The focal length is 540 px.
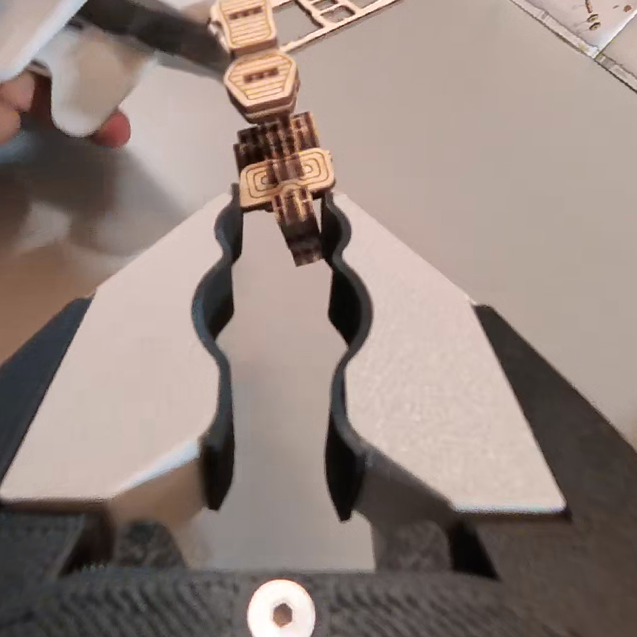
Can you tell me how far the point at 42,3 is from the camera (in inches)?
6.04

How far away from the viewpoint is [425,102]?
31.0cm

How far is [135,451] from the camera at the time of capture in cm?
7.1

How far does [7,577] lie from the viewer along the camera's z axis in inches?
2.31

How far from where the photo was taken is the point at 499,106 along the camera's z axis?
0.32 m

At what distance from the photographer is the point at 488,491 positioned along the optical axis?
0.229ft

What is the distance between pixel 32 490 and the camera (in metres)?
0.07

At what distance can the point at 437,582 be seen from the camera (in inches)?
2.27

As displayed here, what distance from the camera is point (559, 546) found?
0.216ft
